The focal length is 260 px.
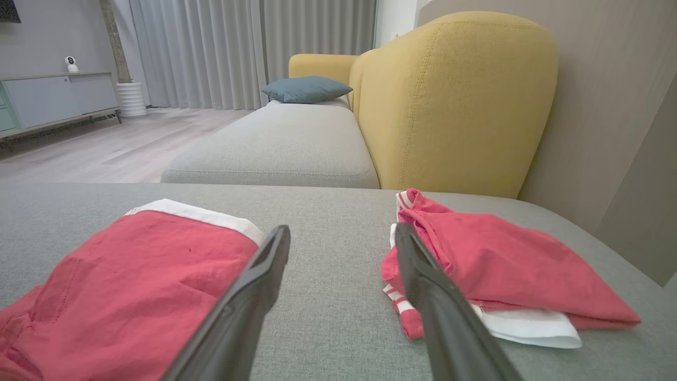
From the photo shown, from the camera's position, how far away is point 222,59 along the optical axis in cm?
333.0

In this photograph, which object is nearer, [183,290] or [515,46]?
[183,290]

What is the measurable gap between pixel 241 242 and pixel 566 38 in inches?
28.09

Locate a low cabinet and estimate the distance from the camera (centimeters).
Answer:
(58,100), 193.9 centimeters

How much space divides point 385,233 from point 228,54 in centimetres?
391.3

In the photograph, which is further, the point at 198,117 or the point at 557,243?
the point at 198,117

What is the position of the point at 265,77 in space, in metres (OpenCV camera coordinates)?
(-0.968, -1.772, 3.416)

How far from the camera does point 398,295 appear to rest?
0.222 m

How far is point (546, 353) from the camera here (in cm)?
19.6

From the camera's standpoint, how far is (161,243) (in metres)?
0.225

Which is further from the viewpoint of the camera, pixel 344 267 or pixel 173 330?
pixel 344 267

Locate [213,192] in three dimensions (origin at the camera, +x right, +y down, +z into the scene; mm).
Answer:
(-203, -31, 420)

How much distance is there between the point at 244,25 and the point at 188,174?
3449 millimetres

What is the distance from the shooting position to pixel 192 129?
244.4cm

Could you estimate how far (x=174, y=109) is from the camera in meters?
3.479

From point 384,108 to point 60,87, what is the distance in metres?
2.737

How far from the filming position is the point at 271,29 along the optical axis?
318.6 cm

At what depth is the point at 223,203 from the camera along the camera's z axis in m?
0.378
